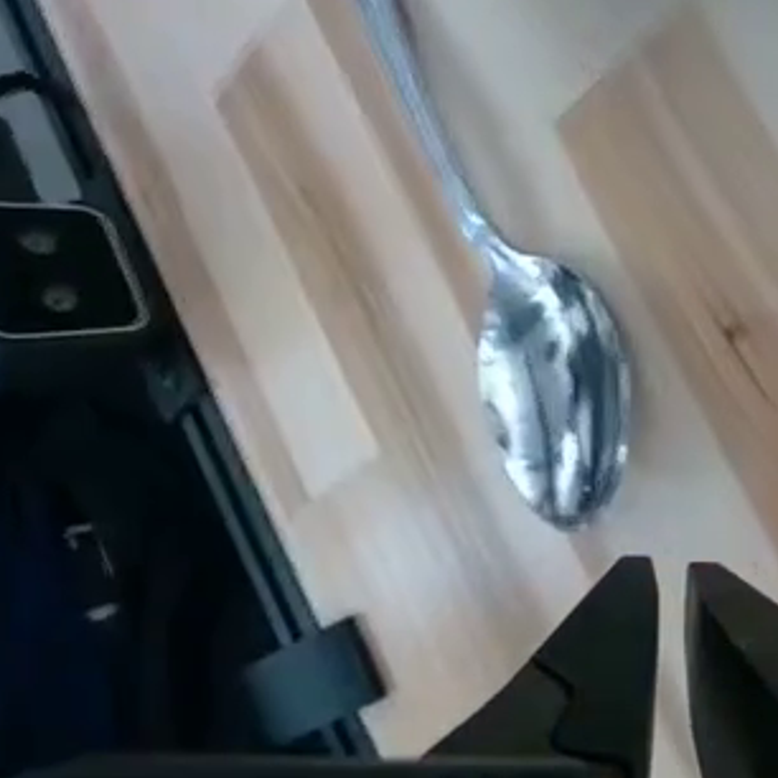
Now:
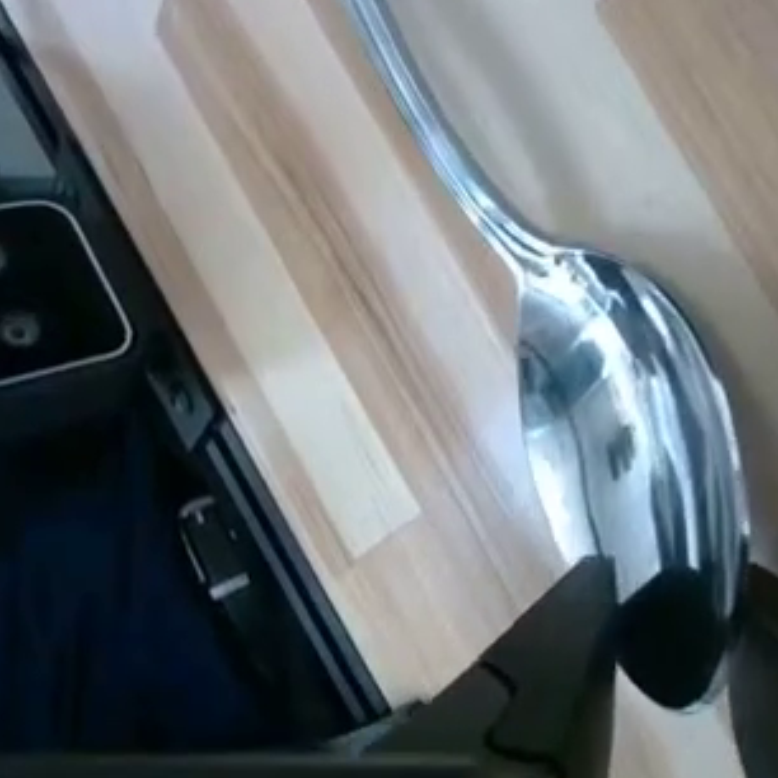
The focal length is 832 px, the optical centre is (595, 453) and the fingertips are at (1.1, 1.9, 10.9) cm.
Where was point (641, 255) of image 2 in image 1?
[578, 266]
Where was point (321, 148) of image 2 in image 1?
[342, 186]
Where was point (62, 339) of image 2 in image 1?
[89, 312]
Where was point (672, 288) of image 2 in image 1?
[598, 289]
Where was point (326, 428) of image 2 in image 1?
[308, 398]
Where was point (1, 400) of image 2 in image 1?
[34, 351]
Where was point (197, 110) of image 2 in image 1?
[235, 145]
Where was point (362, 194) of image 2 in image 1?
[371, 222]
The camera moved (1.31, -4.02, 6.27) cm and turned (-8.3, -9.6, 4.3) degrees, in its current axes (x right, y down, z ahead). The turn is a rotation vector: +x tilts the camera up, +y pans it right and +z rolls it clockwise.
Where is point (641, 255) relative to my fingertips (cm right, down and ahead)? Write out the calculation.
Match in image 1: (578, 266)
Lens distortion: small
Without the rotation = (578, 266) rotated by (8.3, 9.6, -4.3) degrees = (701, 128)
Disparity in y = 128 - 255 = -127 px
Pixels from centre = 128 - 453 = -325 px
Depth = (focal length * move down - pixels from centre * move ahead) / disparity = (832 * (-4.02) - (-325) * 6.27) / (-127) = (-3344.64 - (-2037.75)) / (-127) = -1306.89 / (-127) = 10.3 cm
Right of the camera = (x - centre x) * depth / focal length = (641 - 595) * 10.3 / 832 = 0.6 cm
Down from the camera = (y - centre y) * depth / focal length = (255 - 453) * 10.3 / 832 = -2.5 cm
From the fingertips = (right, down, depth) - fingertips = (0.6, -2.5, 10.3) - (1.1, 1.9, 10.9) = (-0.5, -4.4, -0.6) cm
Would the fingertips close on that exact spot? no
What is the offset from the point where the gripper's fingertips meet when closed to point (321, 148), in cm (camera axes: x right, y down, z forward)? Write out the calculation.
Match in image 1: (342, 186)
Lens distortion: small
Without the rotation = (342, 186) rotated by (8.3, 9.6, -4.3) degrees = (455, 74)
Disparity in x = 455 - 321 = 134 px
Pixels from centre = 455 - 595 = -140 px
Depth = (focal length * move right - pixels from centre * move ahead) / disparity = (832 * 1.31 - (-140) * 6.27) / 134 = (1089.92 - (-877.8)) / 134 = 1967.72 / 134 = 14.7 cm
Right of the camera = (x - centre x) * depth / focal length = (321 - 595) * 14.7 / 832 = -4.8 cm
Down from the camera = (y - centre y) * depth / focal length = (148 - 453) * 14.7 / 832 = -5.4 cm
From the fingertips = (right, down, depth) - fingertips = (-4.8, -5.4, 14.7) - (1.1, 1.9, 10.9) = (-5.9, -7.3, 3.8) cm
Would the fingertips close on that exact spot? no
